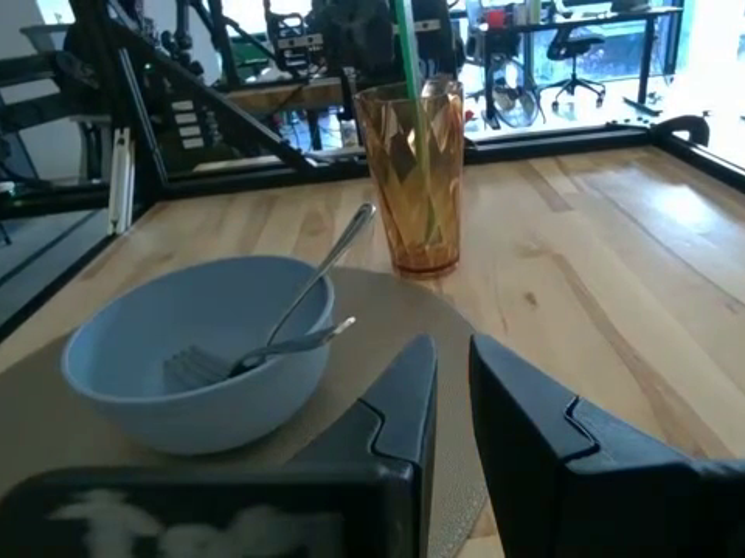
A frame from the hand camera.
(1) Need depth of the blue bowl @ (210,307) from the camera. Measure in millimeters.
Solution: Approximately 354 mm.
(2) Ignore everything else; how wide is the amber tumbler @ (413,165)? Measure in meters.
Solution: Approximately 0.070 m.
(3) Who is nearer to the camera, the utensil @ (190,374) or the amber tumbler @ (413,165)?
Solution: The utensil.
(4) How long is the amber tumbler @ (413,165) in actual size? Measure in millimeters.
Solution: Approximately 153 mm.
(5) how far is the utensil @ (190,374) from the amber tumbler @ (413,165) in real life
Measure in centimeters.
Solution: Approximately 22.1 cm.
